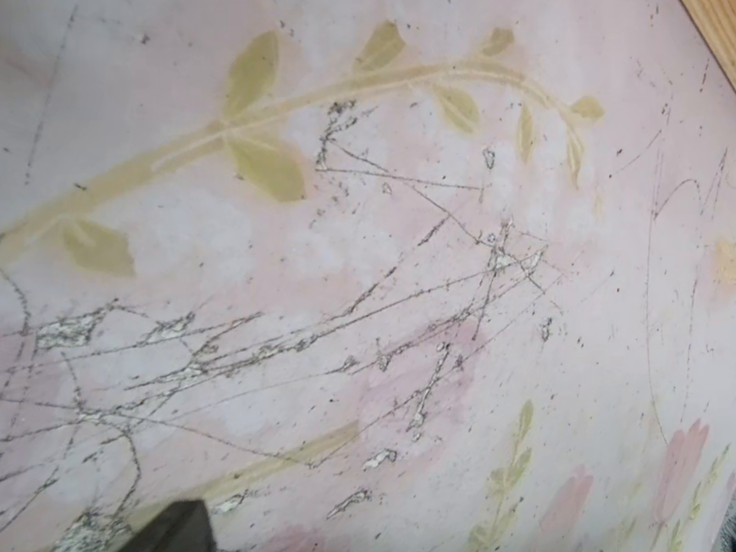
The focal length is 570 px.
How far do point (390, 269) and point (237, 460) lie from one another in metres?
0.08

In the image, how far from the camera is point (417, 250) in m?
0.23

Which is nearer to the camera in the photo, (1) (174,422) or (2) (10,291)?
(2) (10,291)

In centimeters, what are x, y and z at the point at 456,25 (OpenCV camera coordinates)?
(3.3, -8.7, 20.1)

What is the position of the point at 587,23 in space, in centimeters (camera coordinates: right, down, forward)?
(10.2, -11.0, 24.1)

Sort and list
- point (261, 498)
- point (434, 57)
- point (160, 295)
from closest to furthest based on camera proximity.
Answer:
point (160, 295) < point (434, 57) < point (261, 498)

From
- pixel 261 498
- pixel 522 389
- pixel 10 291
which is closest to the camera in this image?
pixel 10 291

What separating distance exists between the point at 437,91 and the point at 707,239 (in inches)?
11.90

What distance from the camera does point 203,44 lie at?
15.8cm

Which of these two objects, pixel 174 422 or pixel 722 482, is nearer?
pixel 174 422

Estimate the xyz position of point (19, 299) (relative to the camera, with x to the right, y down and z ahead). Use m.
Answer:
(-0.082, 0.004, 0.158)

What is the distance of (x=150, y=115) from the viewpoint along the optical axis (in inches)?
6.22

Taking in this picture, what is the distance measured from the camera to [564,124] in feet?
0.83

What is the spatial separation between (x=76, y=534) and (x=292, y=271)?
9.0cm

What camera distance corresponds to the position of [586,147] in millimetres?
270

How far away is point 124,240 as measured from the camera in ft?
0.55

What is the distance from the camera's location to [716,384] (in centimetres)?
50.9

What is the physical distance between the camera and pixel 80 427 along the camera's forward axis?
178 millimetres

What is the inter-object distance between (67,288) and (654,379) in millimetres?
389

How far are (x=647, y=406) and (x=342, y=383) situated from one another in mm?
301

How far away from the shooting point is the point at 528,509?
0.35m

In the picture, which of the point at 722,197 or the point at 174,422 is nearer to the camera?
the point at 174,422

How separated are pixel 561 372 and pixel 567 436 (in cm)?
5.2
